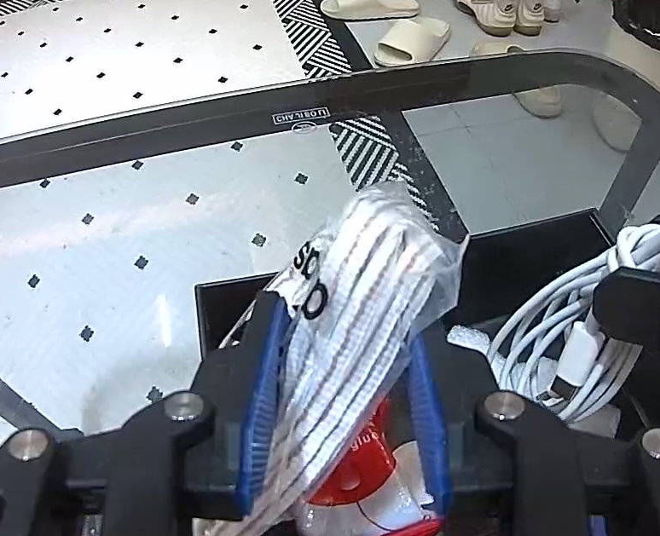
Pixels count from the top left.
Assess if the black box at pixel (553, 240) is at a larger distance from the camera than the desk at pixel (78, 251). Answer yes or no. no
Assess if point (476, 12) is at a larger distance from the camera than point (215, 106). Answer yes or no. yes
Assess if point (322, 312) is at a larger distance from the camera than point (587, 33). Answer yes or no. no
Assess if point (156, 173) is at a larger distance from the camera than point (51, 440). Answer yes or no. yes
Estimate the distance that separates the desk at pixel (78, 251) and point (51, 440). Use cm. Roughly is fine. approximately 83 cm
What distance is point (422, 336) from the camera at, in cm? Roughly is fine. approximately 10 cm
